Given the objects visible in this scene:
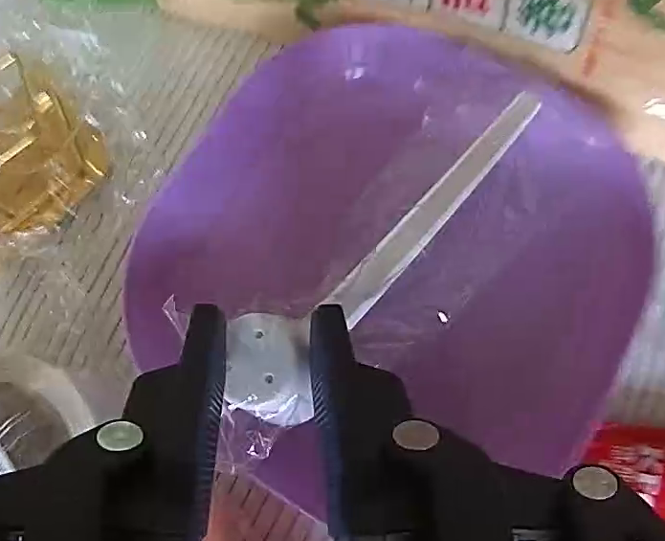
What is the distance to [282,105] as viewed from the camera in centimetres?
16.7

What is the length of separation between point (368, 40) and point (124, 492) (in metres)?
0.137

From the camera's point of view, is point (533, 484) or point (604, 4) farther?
point (604, 4)

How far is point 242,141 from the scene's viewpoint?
0.541 ft

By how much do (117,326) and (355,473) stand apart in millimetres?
118

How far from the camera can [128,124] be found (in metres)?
0.193

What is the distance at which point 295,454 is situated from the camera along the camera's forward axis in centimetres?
14.4

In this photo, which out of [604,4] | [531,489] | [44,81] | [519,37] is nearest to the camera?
[531,489]

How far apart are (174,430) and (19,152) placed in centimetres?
12.9

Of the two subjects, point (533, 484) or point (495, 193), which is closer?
point (533, 484)

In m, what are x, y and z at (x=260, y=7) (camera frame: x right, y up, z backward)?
(-0.022, 0.083, -0.173)

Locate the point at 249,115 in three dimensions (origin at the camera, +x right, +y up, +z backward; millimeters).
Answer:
(-24, 45, -165)

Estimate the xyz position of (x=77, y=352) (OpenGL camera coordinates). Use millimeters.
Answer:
(-80, -28, -174)

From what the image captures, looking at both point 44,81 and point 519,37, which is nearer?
point 519,37

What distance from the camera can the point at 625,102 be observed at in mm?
145

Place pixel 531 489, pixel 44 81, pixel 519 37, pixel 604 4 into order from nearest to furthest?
pixel 531 489 < pixel 604 4 < pixel 519 37 < pixel 44 81

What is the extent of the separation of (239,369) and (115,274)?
84 mm

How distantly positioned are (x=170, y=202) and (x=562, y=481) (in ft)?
0.402

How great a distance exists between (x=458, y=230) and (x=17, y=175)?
13.7cm

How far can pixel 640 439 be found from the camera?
147mm

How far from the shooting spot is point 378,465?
82 mm

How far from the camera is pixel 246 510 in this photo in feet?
0.507

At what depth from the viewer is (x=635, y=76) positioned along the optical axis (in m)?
0.136
